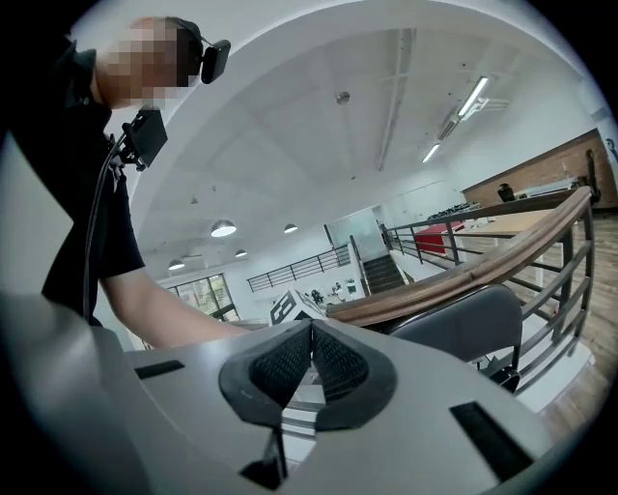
Tell me how far into the scene the surface at (321, 257) sits, measured from the camera. (in m) Tell me briefly. Approximately 6.74 metres.
I'd like the distance from the camera to the surface at (305, 116). (in m) Tell me briefly. Maybe 2.16 metres.
Estimate how far from the lens the surface at (418, 303) is. (in m) Answer in a sentence. Its depth is about 0.24 metres.
